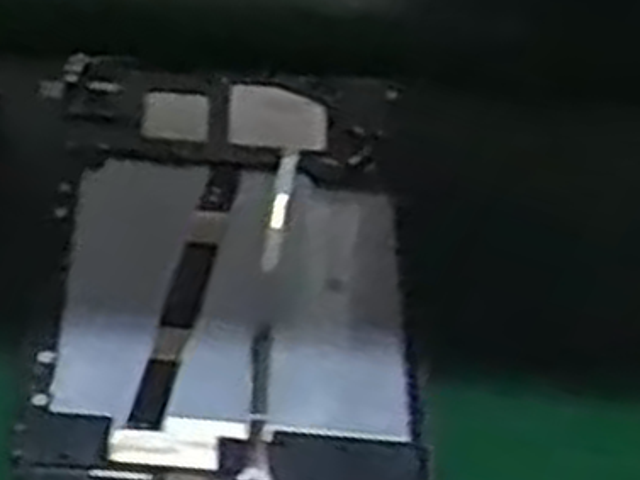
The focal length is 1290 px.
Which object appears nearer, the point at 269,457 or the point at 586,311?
the point at 269,457

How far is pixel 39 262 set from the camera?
50.8 centimetres

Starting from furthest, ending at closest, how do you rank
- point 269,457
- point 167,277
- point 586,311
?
point 586,311 → point 167,277 → point 269,457

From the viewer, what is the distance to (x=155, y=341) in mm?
488

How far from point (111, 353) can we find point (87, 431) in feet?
0.120

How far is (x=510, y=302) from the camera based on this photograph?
0.764 metres

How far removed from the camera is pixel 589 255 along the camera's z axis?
2.501ft

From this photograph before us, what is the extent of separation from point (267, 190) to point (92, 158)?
0.248 ft

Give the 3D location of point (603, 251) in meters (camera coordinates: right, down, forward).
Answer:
(0.155, 0.008, 0.762)

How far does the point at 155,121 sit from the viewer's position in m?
0.566

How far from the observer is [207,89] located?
0.585m

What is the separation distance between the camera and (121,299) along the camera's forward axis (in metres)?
0.500

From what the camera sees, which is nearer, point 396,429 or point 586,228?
point 396,429

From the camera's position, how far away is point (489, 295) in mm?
766

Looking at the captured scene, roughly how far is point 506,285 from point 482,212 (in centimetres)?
4.6

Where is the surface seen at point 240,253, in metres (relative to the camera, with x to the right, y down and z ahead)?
(-0.032, 0.005, 0.521)

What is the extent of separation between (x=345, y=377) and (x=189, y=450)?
0.066 m

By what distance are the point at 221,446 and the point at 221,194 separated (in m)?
0.128

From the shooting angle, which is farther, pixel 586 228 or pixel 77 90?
pixel 586 228

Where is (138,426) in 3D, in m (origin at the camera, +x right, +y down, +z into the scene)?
(-0.065, 0.067, 0.461)

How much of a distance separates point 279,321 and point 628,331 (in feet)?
0.999

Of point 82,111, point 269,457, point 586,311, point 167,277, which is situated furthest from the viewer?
point 586,311

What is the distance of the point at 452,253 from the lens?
77.8 cm
